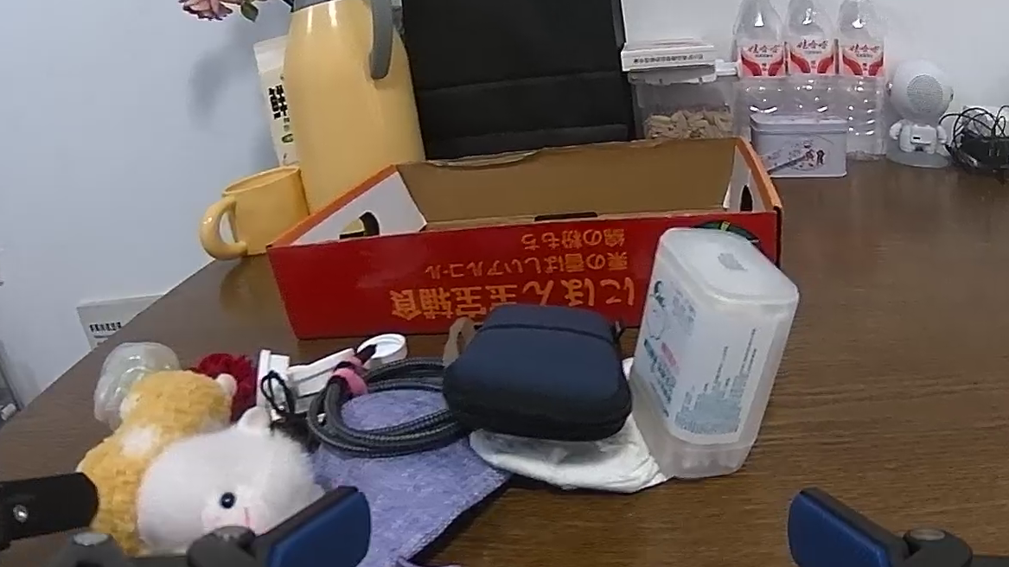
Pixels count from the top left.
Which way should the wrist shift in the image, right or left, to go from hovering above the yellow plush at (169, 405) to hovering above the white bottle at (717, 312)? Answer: Right.
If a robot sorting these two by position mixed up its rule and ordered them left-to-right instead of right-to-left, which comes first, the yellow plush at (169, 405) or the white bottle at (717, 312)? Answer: The yellow plush.
